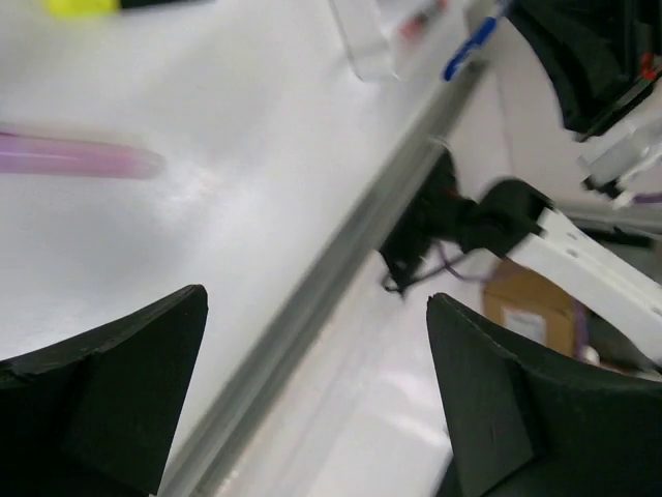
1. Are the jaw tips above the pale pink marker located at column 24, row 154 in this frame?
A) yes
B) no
B)
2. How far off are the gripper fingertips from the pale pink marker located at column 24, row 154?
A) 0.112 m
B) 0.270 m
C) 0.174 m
C)
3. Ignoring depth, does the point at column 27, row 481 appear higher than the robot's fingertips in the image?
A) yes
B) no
B)
